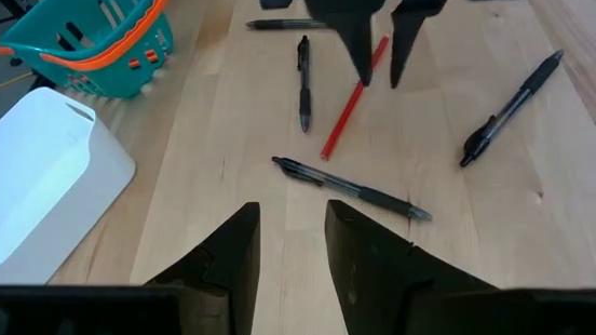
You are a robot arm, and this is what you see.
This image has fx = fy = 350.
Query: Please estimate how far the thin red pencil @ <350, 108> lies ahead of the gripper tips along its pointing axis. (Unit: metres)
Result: 0.238 metres.
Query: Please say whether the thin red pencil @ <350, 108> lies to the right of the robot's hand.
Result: Yes.
